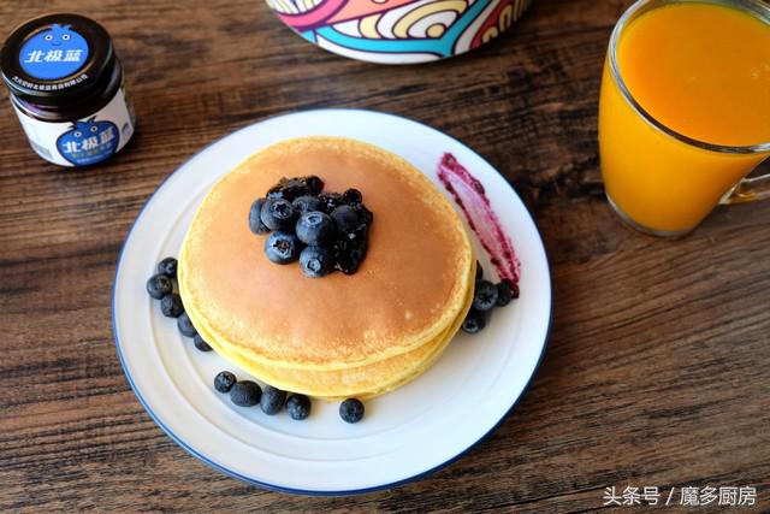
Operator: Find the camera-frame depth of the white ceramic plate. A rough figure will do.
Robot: about 24 inches
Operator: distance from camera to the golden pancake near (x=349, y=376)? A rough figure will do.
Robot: about 23 inches
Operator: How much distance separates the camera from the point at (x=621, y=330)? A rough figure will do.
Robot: about 26 inches
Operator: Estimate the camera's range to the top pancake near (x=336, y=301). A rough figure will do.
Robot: about 23 inches
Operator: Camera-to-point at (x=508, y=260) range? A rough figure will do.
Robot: about 26 inches
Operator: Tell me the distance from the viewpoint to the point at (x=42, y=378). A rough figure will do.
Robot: about 25 inches
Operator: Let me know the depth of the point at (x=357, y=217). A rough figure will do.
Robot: about 23 inches
